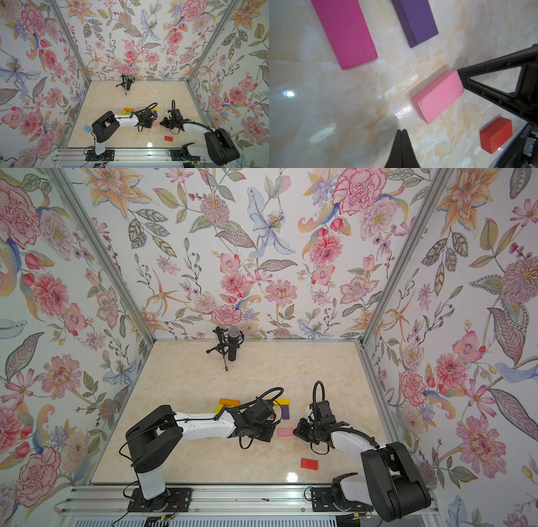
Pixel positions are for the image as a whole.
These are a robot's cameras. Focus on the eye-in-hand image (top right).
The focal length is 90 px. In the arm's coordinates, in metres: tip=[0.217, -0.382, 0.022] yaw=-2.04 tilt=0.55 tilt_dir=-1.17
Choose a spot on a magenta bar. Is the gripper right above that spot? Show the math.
Magenta bar: pixel (344, 31)
Where the gripper would land: (399, 130)
Offset right in the picture ≈ -0.047 m
Offset up in the picture ≈ 0.085 m
Picture right, in the arm's axes = (cos(yaw), sin(yaw)) = (cos(-2.04), sin(-2.04)) = (-0.452, -0.892)
Picture up, in the arm's axes = (-sin(yaw), cos(yaw)) = (0.892, -0.452)
Move = offset right × picture right + offset up × picture up = -0.047 × (-0.452, -0.892) + 0.085 × (0.892, -0.452) = (0.097, 0.004) m
Target = tip + move = (0.217, -0.382) + (0.097, 0.004) = (0.314, -0.378) m
Distance to move = √(0.097² + 0.004²) = 0.097 m
Lined up (within 0.02 m)? 0.097 ≥ 0.02, so no
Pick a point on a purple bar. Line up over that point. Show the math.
Purple bar: pixel (416, 21)
Where the gripper would land: (399, 130)
Offset right in the picture ≈ 0.010 m
Offset up in the picture ≈ 0.102 m
Picture right, in the arm's axes = (cos(yaw), sin(yaw)) = (cos(-2.04), sin(-2.04)) = (-0.452, -0.892)
Picture up, in the arm's axes = (-sin(yaw), cos(yaw)) = (0.892, -0.452)
Move = offset right × picture right + offset up × picture up = 0.010 × (-0.452, -0.892) + 0.102 × (0.892, -0.452) = (0.086, -0.055) m
Target = tip + move = (0.217, -0.382) + (0.086, -0.055) = (0.303, -0.437) m
Distance to move = √(0.086² + (-0.055)²) = 0.102 m
Lined up before the move (within 0.02 m)? 0.102 ≥ 0.02, so no
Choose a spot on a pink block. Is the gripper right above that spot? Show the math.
Pink block: pixel (438, 96)
Where the gripper would land: (399, 130)
Offset right in the picture ≈ 0.036 m
Offset up in the picture ≈ 0.036 m
Picture right, in the arm's axes = (cos(yaw), sin(yaw)) = (cos(-2.04), sin(-2.04)) = (-0.452, -0.892)
Picture up, in the arm's axes = (-sin(yaw), cos(yaw)) = (0.892, -0.452)
Move = offset right × picture right + offset up × picture up = 0.036 × (-0.452, -0.892) + 0.036 × (0.892, -0.452) = (0.016, -0.048) m
Target = tip + move = (0.217, -0.382) + (0.016, -0.048) = (0.233, -0.430) m
Distance to move = √(0.016² + (-0.048)²) = 0.051 m
Lined up (within 0.02 m)? 0.051 ≥ 0.02, so no
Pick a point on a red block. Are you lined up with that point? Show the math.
Red block: pixel (496, 135)
Where the gripper would land: (399, 130)
Offset right in the picture ≈ 0.155 m
Offset up in the picture ≈ -0.031 m
Picture right, in the arm's axes = (cos(yaw), sin(yaw)) = (cos(-2.04), sin(-2.04)) = (-0.452, -0.892)
Picture up, in the arm's axes = (-sin(yaw), cos(yaw)) = (0.892, -0.452)
Move = offset right × picture right + offset up × picture up = 0.155 × (-0.452, -0.892) + (-0.031) × (0.892, -0.452) = (-0.098, -0.124) m
Target = tip + move = (0.217, -0.382) + (-0.098, -0.124) = (0.119, -0.506) m
Distance to move = √((-0.098)² + (-0.124)²) = 0.158 m
Lined up (within 0.02 m)? 0.158 ≥ 0.02, so no
